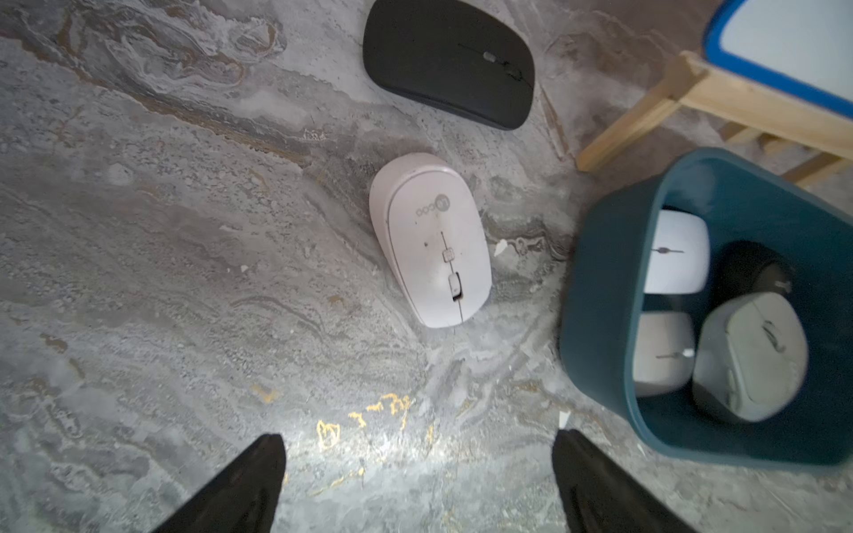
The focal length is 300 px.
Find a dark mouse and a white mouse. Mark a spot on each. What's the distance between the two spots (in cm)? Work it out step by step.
Dark mouse: at (445, 56), depth ≈ 17.1 cm
White mouse: at (424, 215), depth ≈ 15.8 cm
Difference across the image ≈ 8.8 cm
Depth difference = 17.1 − 15.8 = 1.3 cm
Total distance = √(difference across the image² + depth difference²) = √(8.8² + 1.3²) = 8.9 cm
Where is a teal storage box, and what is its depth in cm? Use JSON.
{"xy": [751, 206], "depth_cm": 20.1}
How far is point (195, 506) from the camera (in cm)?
6.2
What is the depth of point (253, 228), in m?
0.16
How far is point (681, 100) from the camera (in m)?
0.14
